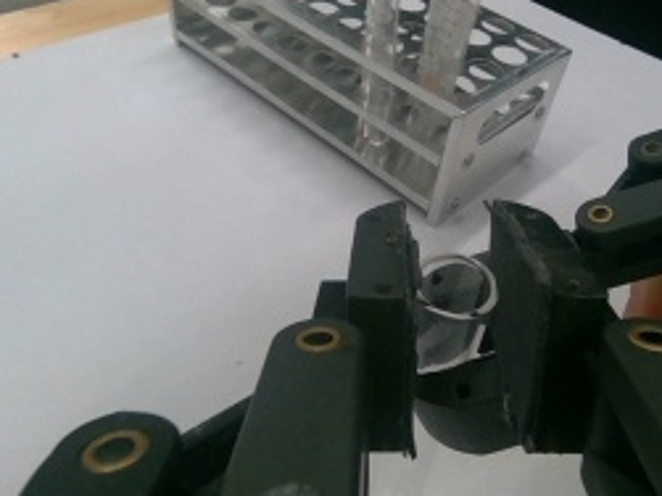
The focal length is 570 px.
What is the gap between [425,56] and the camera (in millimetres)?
281

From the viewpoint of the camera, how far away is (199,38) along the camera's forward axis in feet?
1.285

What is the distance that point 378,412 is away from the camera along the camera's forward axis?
0.084 m

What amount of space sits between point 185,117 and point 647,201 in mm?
298

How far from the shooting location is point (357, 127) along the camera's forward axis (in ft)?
1.063

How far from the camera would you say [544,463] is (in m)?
0.217

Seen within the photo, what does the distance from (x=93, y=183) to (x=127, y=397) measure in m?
0.132

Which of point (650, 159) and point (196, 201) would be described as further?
point (196, 201)

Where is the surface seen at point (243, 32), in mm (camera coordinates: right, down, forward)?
(-51, -130, 350)

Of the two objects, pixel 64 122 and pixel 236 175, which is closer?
pixel 236 175

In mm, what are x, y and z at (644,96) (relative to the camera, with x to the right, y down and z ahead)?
(240, -116, 413)

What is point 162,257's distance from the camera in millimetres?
282

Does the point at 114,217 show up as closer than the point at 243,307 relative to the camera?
No

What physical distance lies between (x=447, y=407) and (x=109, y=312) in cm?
20.5

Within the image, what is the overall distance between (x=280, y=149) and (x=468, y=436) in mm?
265

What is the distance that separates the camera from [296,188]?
0.319 meters

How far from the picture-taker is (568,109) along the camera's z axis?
15.45 inches
